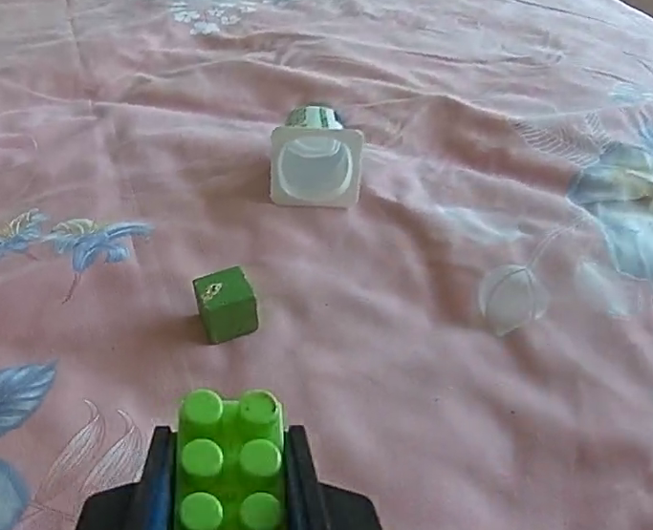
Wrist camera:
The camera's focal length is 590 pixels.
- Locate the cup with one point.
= (x=317, y=169)
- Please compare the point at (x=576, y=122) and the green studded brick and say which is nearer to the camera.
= green studded brick
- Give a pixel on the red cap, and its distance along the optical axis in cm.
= no red cap in this image
